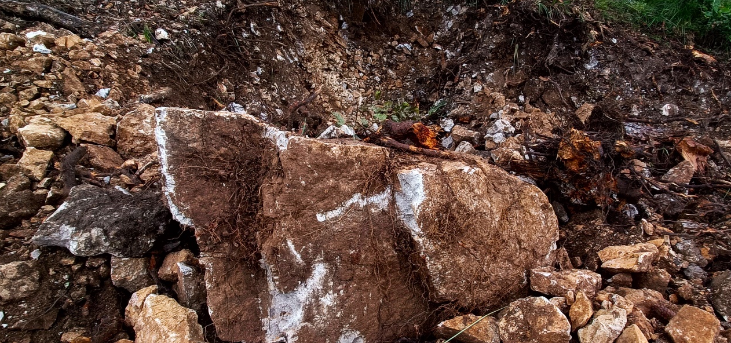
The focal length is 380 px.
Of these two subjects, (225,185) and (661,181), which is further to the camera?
(661,181)

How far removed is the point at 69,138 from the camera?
259 cm

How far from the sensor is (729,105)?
11.7 feet

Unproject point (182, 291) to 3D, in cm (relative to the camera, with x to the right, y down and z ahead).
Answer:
(-107, 70, 219)

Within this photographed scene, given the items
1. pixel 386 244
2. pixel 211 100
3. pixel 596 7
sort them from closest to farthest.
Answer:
pixel 386 244, pixel 211 100, pixel 596 7

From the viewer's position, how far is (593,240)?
2.56 meters

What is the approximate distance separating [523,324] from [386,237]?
0.85m

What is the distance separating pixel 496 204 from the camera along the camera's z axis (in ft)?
7.40

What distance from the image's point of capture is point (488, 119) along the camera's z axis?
12.3 feet

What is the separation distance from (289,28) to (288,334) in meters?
3.21

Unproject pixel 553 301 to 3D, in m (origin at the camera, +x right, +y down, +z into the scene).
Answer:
(1.01, 0.70, 2.00)

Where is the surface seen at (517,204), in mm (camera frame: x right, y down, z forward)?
(951, 207, 2349)

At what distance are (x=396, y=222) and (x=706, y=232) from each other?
222cm

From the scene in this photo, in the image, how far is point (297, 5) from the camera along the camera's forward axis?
421 centimetres

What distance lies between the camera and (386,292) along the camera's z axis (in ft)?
7.18

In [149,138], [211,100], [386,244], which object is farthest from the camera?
[211,100]

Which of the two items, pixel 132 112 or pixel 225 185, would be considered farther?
pixel 132 112

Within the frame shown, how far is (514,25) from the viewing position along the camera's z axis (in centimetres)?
410

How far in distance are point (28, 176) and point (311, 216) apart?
1.87 metres

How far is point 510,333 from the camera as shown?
1.94 meters

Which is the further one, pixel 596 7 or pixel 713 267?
pixel 596 7

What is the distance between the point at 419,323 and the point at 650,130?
2.84m

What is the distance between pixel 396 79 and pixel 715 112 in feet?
10.3
